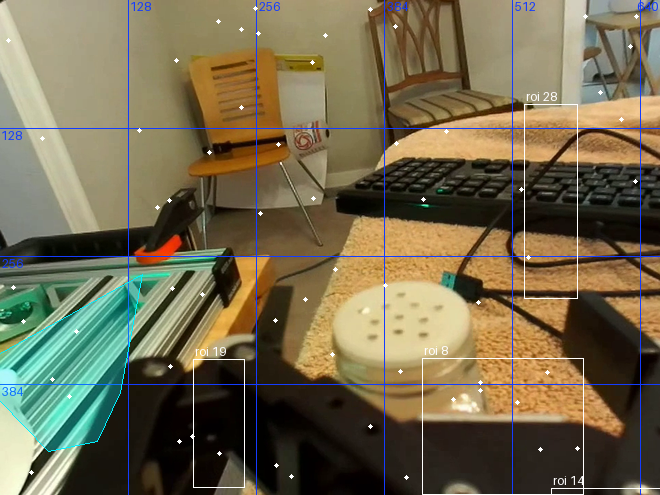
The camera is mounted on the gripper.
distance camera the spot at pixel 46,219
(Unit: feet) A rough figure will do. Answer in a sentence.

The distance from the camera to the spot at pixel 46,219 comes out to 6 feet.

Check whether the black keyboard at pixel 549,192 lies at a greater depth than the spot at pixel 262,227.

No

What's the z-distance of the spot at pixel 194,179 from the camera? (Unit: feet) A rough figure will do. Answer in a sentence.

The spot at pixel 194,179 appears at a camera distance of 8 feet.

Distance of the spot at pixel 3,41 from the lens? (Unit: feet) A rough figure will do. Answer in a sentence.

The spot at pixel 3,41 appears at a camera distance of 5 feet.

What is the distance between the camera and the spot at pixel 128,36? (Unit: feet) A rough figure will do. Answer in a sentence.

From the lens, the spot at pixel 128,36 is about 7 feet away.

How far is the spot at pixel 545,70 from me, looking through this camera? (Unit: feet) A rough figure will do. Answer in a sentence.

The spot at pixel 545,70 is at a depth of 8 feet.

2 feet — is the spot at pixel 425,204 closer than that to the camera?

Yes

